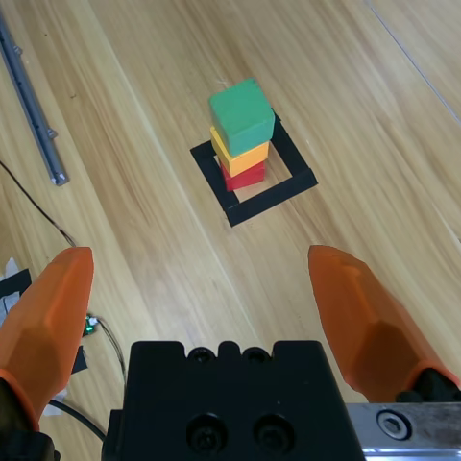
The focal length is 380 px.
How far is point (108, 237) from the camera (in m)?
0.424
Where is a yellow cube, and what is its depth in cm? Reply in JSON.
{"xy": [238, 163], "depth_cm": 34.5}
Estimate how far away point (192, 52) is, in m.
0.450
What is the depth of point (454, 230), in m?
0.365
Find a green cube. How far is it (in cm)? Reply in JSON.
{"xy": [242, 114], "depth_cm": 29.6}
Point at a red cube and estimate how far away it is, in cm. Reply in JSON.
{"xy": [254, 175], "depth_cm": 38.6}
